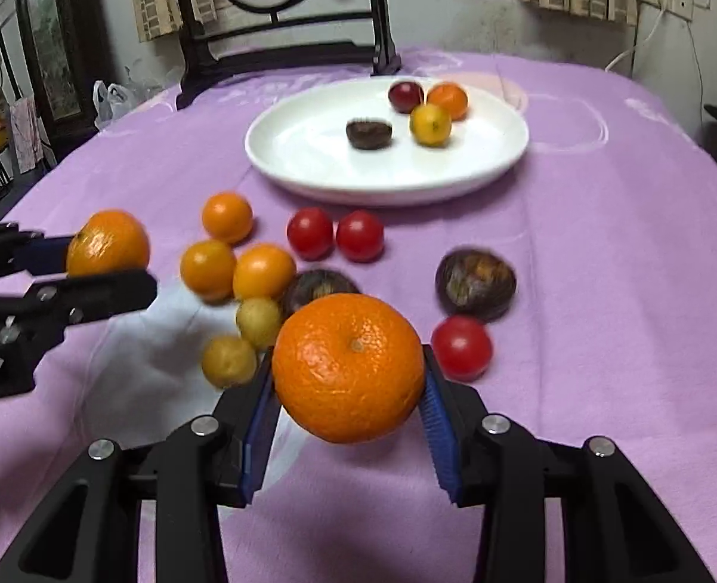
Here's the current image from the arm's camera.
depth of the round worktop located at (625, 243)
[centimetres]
about 20.5 centimetres
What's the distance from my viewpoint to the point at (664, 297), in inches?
about 6.8 inches
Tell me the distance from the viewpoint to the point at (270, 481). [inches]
about 5.6 inches
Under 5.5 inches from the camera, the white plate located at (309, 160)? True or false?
false
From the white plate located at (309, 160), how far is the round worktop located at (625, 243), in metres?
about 0.269 metres
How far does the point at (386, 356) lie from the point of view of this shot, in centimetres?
about 9.6 centimetres
